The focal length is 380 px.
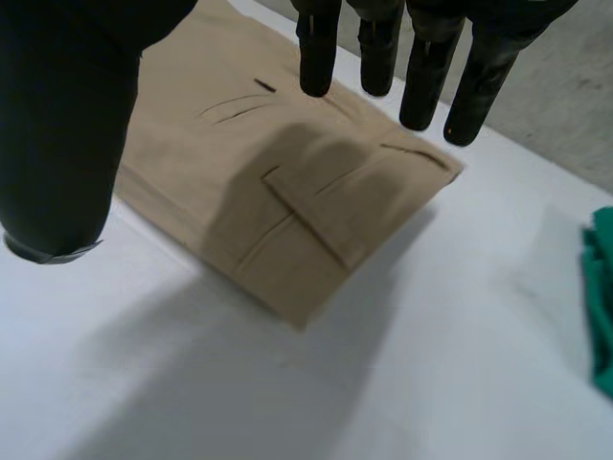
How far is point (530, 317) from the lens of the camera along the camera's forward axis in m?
0.25

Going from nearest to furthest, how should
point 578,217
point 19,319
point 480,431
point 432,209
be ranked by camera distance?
point 19,319 → point 480,431 → point 432,209 → point 578,217

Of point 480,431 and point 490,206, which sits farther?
point 490,206

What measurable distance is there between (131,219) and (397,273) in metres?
0.15

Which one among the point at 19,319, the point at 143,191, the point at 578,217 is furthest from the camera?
the point at 578,217

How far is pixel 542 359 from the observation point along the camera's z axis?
8.69 inches

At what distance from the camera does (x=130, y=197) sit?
0.668 feet

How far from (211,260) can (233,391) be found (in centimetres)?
6.8

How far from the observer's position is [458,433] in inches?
6.57

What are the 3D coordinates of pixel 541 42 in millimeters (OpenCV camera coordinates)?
(323, -250, 506)

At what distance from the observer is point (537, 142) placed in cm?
55.9

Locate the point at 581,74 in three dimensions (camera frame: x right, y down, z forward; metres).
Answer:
(0.373, -0.204, 0.500)

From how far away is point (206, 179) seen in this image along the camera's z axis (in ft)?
0.75

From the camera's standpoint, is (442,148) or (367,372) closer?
(367,372)

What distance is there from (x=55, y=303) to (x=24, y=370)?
0.03 metres

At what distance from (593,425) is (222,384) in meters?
0.20

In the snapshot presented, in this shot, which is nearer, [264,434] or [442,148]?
[264,434]

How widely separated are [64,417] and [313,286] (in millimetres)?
117

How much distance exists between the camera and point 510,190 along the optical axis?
0.41 metres

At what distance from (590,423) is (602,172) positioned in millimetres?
476

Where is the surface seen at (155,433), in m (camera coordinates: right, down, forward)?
(-0.050, 0.070, 0.127)

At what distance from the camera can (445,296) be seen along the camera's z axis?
23.3cm

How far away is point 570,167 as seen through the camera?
55.4cm
